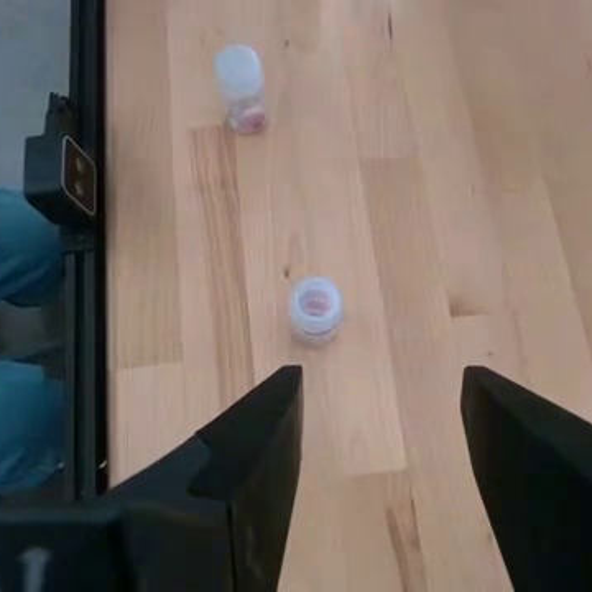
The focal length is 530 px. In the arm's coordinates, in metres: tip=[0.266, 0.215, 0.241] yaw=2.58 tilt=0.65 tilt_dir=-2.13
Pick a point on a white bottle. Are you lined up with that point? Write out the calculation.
White bottle: pixel (239, 68)
Going straight down, the gripper lands at: (358, 435)
Error right in the picture ≈ -0.080 m
Error up in the picture ≈ 0.238 m
Picture right, in the arm's axes = (cos(yaw), sin(yaw)) = (cos(2.58), sin(2.58)) = (-0.846, 0.533)
Picture up, in the arm's axes = (-sin(yaw), cos(yaw)) = (-0.533, -0.846)
Move = error right · picture right + error up · picture up = -0.080 · (-0.846, 0.533) + 0.238 · (-0.533, -0.846) = (-0.059, -0.244) m
Goal = tip + move = (0.266, 0.215) + (-0.059, -0.244) = (0.207, -0.029) m
Length of the move = √((-0.059)² + (-0.244)²) = 0.251 m
Lined up (within 0.02 m)? 0.251 ≥ 0.02, so no
